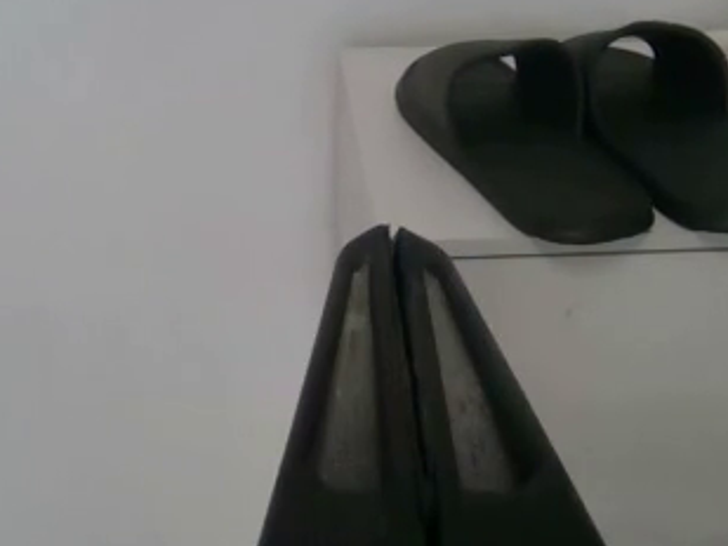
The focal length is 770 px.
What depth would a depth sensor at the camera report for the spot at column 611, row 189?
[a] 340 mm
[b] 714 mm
[a]
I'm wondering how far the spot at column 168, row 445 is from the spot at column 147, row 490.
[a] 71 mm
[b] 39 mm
[a]
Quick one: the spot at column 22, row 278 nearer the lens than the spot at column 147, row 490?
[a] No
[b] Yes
[b]
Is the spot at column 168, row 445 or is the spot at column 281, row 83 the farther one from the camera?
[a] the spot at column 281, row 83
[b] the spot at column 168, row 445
[b]
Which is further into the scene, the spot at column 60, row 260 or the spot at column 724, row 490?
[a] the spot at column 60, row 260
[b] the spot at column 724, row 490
[a]
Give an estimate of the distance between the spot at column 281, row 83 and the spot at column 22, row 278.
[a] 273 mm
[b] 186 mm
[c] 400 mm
[a]
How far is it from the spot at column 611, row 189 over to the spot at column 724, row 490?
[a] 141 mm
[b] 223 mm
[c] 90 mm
[b]
